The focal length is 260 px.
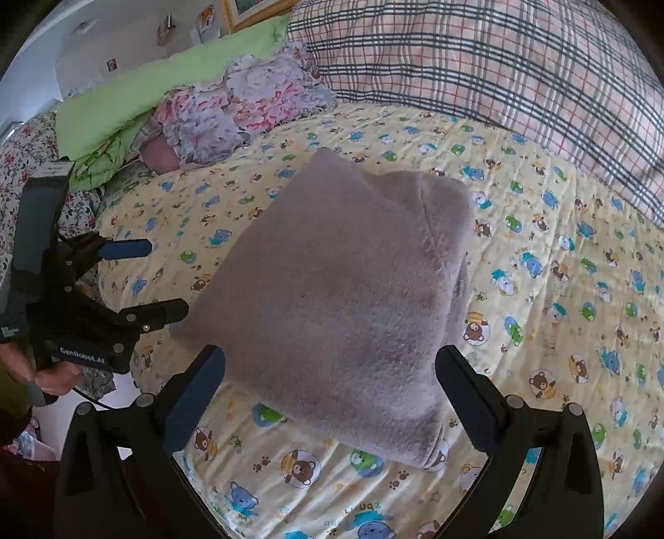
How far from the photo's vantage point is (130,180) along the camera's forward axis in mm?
486

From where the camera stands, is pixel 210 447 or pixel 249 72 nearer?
pixel 210 447

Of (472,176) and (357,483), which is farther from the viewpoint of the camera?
(472,176)

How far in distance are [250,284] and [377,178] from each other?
0.18 meters

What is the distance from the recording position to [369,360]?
160 mm

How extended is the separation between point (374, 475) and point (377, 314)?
12.3cm

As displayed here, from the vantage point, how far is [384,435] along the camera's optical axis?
0.14 metres

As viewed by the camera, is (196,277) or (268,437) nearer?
(268,437)

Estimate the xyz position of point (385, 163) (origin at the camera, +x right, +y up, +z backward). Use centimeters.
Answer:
(9.0, 17.7, -37.4)

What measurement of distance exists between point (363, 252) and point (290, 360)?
9.6 centimetres

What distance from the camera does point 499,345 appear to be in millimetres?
192

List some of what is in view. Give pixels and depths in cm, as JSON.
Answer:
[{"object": "green quilt", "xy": [157, 95], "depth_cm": 36.8}]

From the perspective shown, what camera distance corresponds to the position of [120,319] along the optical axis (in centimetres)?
11.9

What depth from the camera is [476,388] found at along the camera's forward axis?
0.07 m

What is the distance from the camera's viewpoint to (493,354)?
188 mm

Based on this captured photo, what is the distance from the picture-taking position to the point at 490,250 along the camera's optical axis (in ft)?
0.82

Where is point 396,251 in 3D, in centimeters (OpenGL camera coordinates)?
(5.1, 1.8, -18.9)

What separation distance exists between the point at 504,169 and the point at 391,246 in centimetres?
28.6
